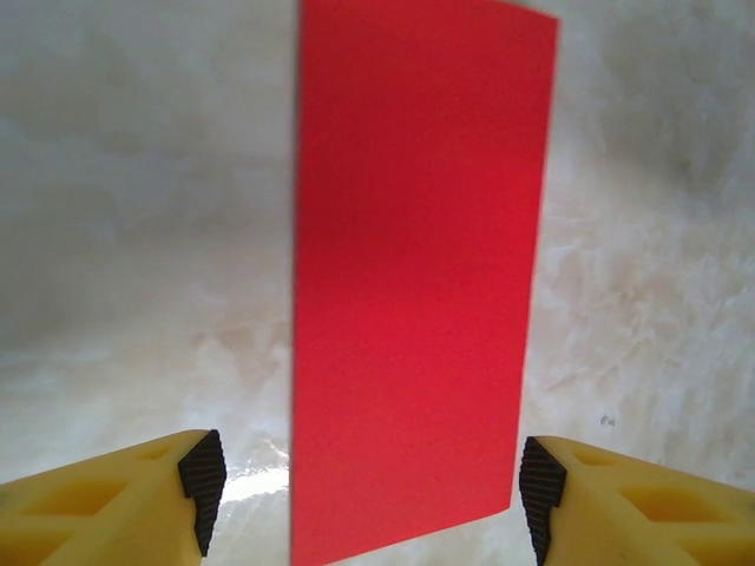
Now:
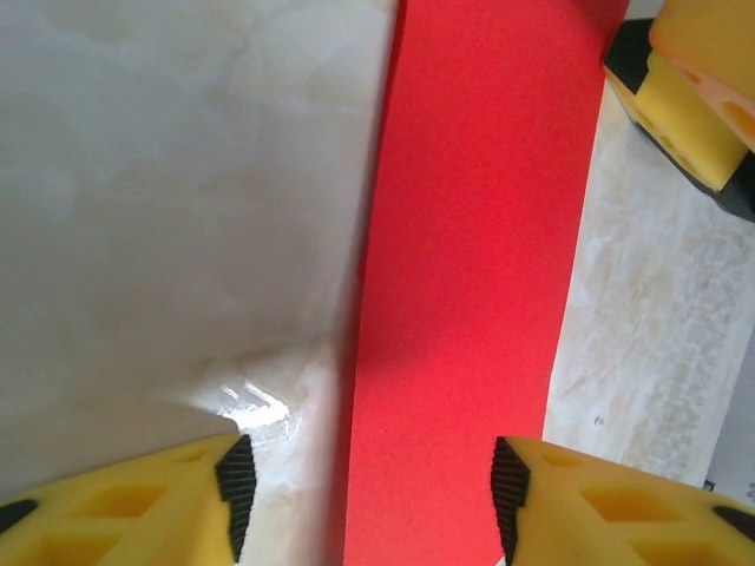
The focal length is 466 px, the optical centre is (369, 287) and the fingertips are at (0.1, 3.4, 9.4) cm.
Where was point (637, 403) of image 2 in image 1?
[663, 409]
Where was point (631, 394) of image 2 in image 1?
[650, 398]
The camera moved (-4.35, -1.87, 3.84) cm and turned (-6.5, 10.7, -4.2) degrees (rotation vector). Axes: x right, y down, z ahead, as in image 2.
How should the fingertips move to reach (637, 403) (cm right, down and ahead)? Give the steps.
Match in image 1: (663, 409)
Lens distortion: small
Corrected for the turn = (663, 409) rotated by (6.5, -10.7, 4.2) degrees = (541, 361)
Shift in x = 541 - 637 = -96 px
Pixels from centre = 541 - 369 = 172 px
Depth = (focal length * move right - pixels from centre * move ahead) / shift = (466 * (-4.35) - 172 * 3.84) / (-96) = (-2027.1 - 660.48) / (-96) = -2687.58 / (-96) = 28.0 cm
Right of the camera ≈ 16.3 cm
Down from the camera ≈ 7.1 cm
Offset = (right, down, depth) - fingertips = (16.3, 7.1, 28.0) - (0.1, 3.4, 9.4) = (16.2, 3.7, 18.6) cm
Between the fingers? no
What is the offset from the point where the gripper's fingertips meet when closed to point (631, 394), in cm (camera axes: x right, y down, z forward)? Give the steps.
Match in image 1: (650, 398)
Lens distortion: small
Corrected for the turn = (650, 398) rotated by (6.5, -10.7, 4.2) degrees = (532, 351)
Shift in x = 532 - 631 = -99 px
Pixels from centre = 532 - 369 = 163 px
Depth = (focal length * move right - pixels from centre * move ahead) / shift = (466 * (-4.35) - 163 * 3.84) / (-99) = (-2027.1 - 625.92) / (-99) = -2653.02 / (-99) = 26.8 cm
Right of the camera ≈ 15.2 cm
Down from the camera ≈ 6.3 cm
Offset = (right, down, depth) - fingertips = (15.2, 6.3, 26.8) - (0.1, 3.4, 9.4) = (15.1, 2.9, 17.4) cm
Between the fingers? no
